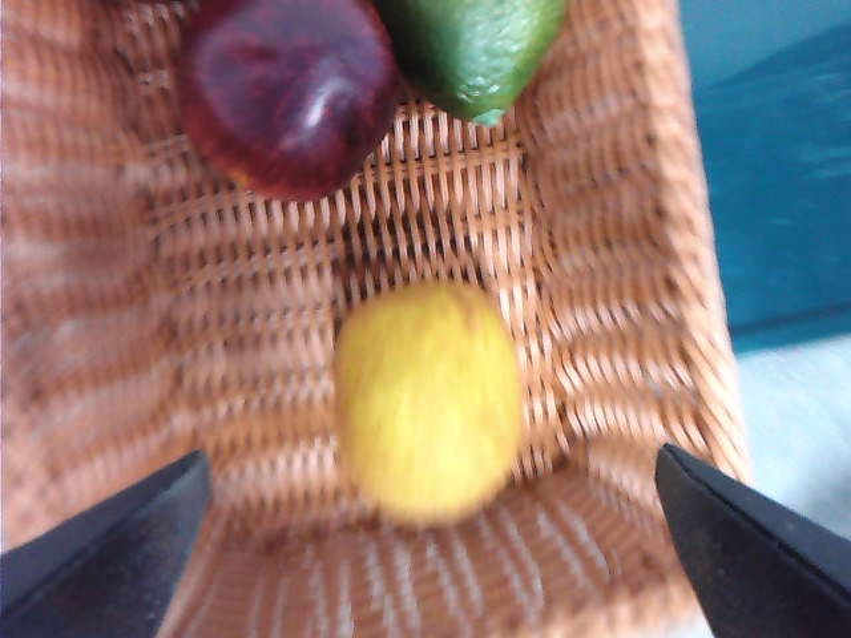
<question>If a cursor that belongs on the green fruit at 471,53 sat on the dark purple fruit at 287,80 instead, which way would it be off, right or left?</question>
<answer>left</answer>
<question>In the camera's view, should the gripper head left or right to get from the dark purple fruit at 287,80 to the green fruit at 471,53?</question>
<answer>right</answer>
